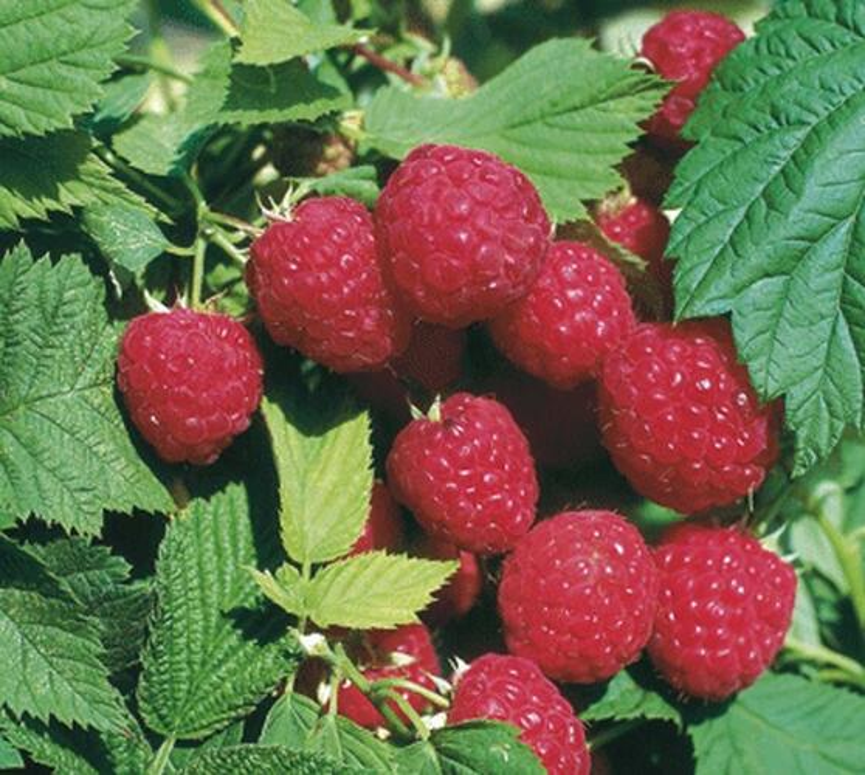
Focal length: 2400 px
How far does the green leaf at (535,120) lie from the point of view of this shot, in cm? 31 centimeters or so.
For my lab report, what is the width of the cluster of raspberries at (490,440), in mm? That'd be about 78 millimeters.
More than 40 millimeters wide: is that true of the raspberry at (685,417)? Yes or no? No
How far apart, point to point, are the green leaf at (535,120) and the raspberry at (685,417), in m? Around 0.05 meters, point to point.
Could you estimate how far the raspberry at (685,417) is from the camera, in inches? Close to 11 inches.
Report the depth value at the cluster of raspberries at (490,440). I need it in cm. About 28 centimeters.
